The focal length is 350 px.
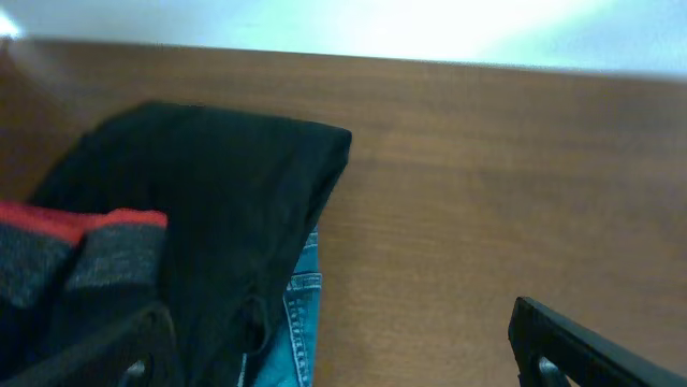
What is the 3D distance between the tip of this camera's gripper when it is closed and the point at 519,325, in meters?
0.047

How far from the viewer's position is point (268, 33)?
0.434 metres

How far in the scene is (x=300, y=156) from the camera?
29.0cm

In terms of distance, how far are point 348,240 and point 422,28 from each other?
261 millimetres

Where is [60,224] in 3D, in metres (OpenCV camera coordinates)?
(-0.169, 0.018, 0.207)

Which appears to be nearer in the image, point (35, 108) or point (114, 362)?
point (114, 362)

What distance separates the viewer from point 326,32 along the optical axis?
1.390 ft

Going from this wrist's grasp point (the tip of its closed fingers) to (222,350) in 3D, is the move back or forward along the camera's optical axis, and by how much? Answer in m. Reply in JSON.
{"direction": "forward", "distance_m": 0.121}

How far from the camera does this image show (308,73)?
1.439ft

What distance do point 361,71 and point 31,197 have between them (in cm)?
35.4

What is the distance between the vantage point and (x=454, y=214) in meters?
0.356

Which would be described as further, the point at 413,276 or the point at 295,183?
the point at 413,276

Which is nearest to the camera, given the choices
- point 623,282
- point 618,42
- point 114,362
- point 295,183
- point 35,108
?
point 114,362

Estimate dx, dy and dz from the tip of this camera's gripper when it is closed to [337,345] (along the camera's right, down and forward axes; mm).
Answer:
(-4, 100, 213)

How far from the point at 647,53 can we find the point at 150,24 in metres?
0.604

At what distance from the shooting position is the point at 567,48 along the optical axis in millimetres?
408

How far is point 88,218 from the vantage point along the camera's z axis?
8.65 inches

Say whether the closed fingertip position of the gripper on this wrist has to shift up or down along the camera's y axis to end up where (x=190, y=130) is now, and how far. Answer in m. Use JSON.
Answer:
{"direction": "up", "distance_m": 0.092}

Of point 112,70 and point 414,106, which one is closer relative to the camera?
point 414,106

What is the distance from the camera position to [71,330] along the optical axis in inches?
7.17

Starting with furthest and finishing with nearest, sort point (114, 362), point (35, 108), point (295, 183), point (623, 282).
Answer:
1. point (35, 108)
2. point (623, 282)
3. point (295, 183)
4. point (114, 362)

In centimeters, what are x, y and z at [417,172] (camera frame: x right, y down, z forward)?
(7.9, -2.4, 37.7)

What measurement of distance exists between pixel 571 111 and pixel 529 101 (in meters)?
0.048

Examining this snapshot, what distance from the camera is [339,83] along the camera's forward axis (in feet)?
1.415

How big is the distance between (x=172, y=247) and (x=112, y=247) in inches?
1.40

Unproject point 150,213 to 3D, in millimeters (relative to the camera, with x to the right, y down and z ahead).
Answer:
(-120, 12, 217)

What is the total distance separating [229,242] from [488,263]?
0.791 ft
